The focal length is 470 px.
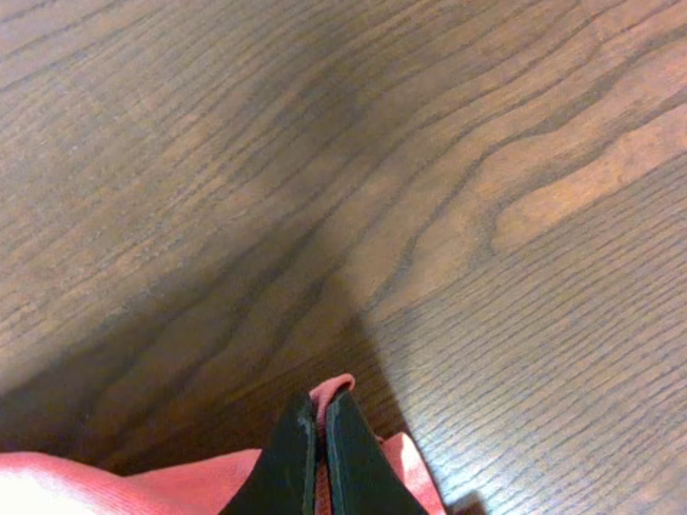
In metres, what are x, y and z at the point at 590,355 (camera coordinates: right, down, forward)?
(0.108, 0.043, 0.209)

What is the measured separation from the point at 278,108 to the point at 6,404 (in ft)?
0.65

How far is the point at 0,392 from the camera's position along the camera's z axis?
22.0 cm

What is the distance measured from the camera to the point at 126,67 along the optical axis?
226 millimetres

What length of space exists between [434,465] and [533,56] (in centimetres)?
19.2

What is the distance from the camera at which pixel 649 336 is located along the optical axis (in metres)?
0.21

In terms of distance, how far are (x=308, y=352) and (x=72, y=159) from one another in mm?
152

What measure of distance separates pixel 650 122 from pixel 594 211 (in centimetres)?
4.7

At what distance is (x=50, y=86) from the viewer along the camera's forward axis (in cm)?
22.8

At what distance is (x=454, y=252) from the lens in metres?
0.21

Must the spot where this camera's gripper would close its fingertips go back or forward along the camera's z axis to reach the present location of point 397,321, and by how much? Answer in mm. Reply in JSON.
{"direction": "forward", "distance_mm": 119}

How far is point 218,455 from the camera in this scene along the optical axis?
214mm

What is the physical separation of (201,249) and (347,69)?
111 mm

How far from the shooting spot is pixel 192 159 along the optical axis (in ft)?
0.73

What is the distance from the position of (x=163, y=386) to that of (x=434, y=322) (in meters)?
0.13

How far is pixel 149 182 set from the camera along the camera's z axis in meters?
0.22

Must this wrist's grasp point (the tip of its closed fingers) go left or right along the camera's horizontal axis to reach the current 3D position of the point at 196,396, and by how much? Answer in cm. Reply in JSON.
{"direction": "left", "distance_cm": 6.4}

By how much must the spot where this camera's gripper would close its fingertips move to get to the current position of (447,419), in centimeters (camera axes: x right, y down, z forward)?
(5.2, 3.8, 11.5)

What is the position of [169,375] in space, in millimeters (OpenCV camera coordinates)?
(-83, 56, 217)

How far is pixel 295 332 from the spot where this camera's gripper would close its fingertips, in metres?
0.12

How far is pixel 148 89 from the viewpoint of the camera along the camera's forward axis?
22.5 cm

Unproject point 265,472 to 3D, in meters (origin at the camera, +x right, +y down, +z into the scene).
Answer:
(-0.011, 0.029, 0.062)
